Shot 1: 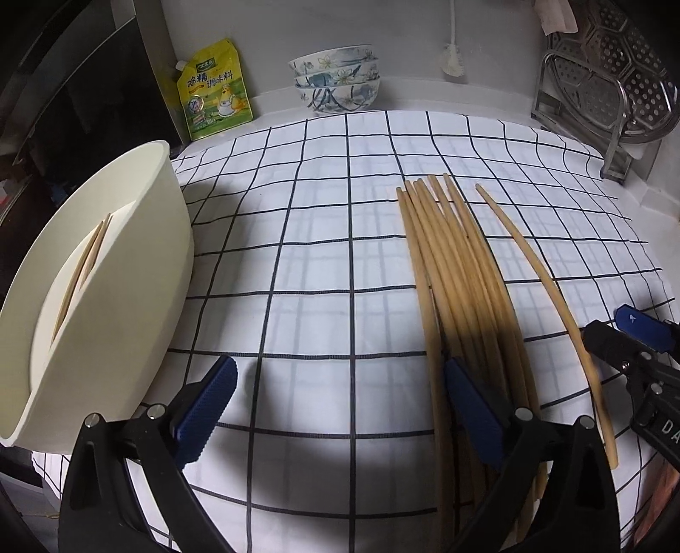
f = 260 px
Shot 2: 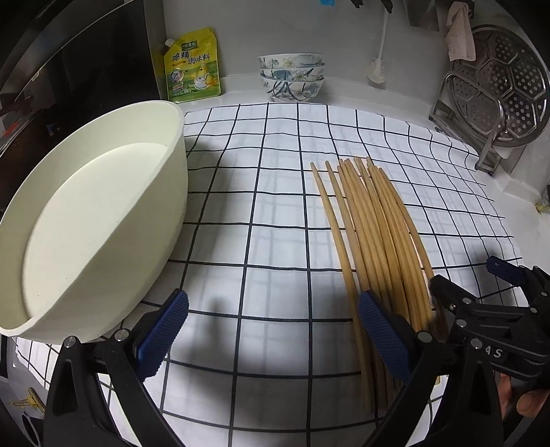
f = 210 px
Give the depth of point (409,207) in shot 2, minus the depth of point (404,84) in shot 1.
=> -134 millimetres
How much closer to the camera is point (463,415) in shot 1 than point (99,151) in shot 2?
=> 134 millimetres
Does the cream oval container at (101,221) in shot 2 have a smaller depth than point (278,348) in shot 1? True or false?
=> False
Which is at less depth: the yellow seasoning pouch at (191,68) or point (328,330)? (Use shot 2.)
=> Point (328,330)
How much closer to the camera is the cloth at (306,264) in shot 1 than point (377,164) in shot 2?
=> 83 millimetres
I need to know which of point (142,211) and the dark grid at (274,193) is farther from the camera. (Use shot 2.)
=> The dark grid at (274,193)
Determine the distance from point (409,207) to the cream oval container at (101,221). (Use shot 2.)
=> 316 millimetres
